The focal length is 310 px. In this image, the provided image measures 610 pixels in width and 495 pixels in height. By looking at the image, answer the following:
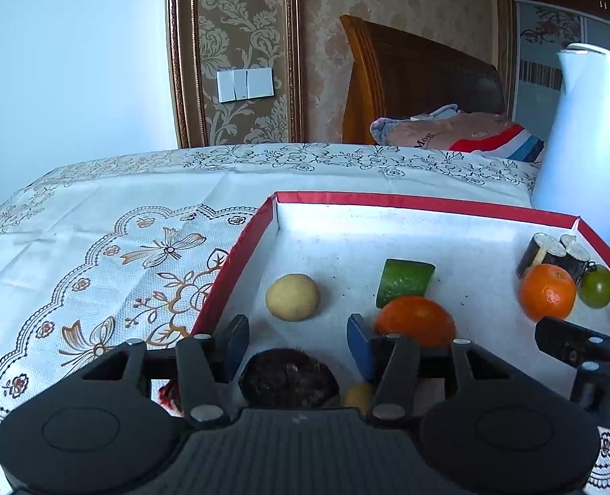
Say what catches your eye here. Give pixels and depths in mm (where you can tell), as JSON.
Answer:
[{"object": "lace-patterned tablecloth", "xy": [95, 221]}, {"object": "dark brown hairy fruit", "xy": [289, 380], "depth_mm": 123}, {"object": "green cucumber chunk", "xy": [405, 283], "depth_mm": 167}, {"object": "orange", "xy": [415, 322], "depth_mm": 140}]

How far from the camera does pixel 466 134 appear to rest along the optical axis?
1.052 metres

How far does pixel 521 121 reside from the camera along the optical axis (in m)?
2.655

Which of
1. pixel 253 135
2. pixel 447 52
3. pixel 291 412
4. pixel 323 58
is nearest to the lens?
pixel 291 412

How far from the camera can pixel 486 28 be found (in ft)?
5.401

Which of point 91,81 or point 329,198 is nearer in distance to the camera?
point 329,198

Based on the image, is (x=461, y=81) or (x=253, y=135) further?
(x=461, y=81)

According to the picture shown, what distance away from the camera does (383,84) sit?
1.018 m

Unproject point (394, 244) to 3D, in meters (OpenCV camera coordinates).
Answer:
(0.073, -0.002, 0.247)

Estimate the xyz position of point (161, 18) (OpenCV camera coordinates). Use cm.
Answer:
(-35.6, -57.6, 55.8)

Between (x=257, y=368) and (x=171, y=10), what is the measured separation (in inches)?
32.37

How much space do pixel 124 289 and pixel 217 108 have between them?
2.314 ft

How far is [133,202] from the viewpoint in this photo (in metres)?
0.336

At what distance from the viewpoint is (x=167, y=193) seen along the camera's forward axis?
355mm

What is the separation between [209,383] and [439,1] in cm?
197.2

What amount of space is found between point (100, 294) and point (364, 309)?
19.5cm

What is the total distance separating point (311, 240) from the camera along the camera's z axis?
254 mm

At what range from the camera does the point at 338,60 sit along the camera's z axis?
1001 mm
